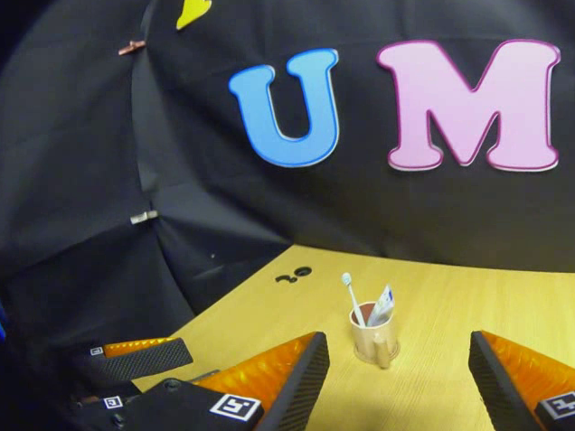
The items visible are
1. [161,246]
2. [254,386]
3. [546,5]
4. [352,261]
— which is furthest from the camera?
[161,246]

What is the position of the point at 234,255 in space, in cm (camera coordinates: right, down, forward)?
(-20.3, 16.3, 106.8)

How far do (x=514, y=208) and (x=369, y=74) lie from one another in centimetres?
44.5

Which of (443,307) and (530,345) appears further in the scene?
(443,307)

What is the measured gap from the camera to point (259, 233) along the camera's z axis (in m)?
1.016

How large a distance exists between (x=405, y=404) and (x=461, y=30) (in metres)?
0.737

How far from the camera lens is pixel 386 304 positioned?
1.357 ft

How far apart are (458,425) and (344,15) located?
33.34 inches

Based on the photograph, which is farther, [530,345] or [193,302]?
[193,302]

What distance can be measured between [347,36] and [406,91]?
0.616ft

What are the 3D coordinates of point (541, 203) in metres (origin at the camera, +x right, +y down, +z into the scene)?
(0.504, -0.025, 0.423)

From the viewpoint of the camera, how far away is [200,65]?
73.9cm

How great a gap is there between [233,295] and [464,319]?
60.1 centimetres

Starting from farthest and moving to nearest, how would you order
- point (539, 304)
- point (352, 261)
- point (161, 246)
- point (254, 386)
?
1. point (161, 246)
2. point (352, 261)
3. point (539, 304)
4. point (254, 386)

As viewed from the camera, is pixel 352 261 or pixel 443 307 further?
pixel 352 261

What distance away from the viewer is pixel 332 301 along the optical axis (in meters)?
0.669

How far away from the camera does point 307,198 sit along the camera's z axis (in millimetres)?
810

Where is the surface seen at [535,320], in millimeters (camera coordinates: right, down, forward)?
(449, 247, 373)

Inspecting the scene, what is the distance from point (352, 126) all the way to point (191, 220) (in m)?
0.685

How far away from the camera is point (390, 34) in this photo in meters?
0.439

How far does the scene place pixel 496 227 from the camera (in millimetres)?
515

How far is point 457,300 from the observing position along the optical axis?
0.528m

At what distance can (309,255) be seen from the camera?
0.938m
